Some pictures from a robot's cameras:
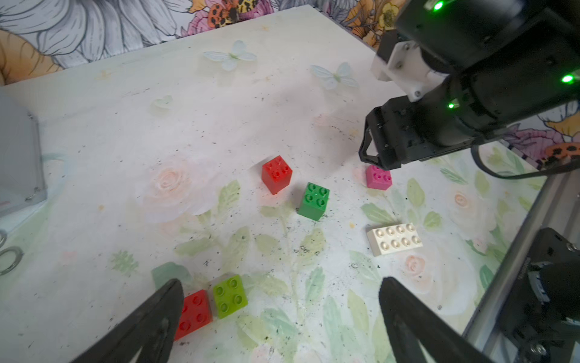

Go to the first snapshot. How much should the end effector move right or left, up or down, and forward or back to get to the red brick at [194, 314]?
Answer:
Left 0.092 metres, then down 0.125 metres, then forward 0.064 metres
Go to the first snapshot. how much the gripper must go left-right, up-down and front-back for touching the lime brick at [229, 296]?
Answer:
Left 0.058 metres, then down 0.119 metres, then forward 0.078 metres
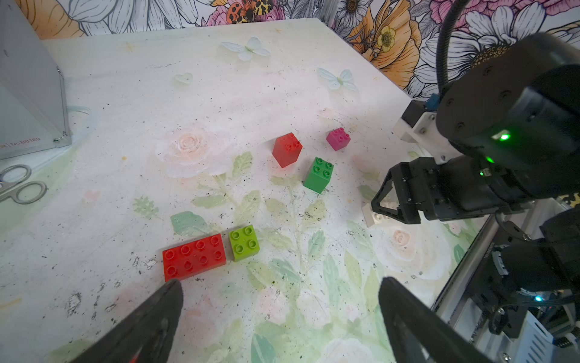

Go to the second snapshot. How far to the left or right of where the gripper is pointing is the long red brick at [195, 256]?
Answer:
Left 0.098 metres
